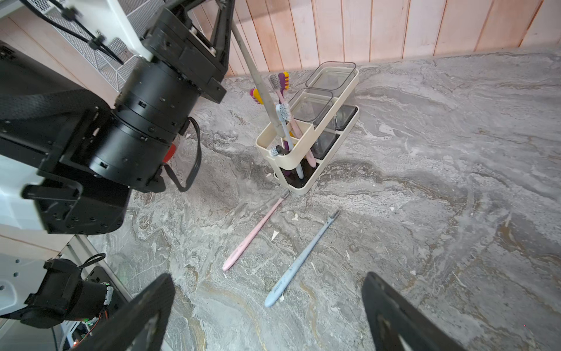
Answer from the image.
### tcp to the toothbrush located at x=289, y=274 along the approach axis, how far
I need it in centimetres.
Close to 14.9 cm.

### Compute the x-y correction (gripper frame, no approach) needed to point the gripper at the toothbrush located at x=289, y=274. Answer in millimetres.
You'd move 30 mm to the right and 186 mm down.

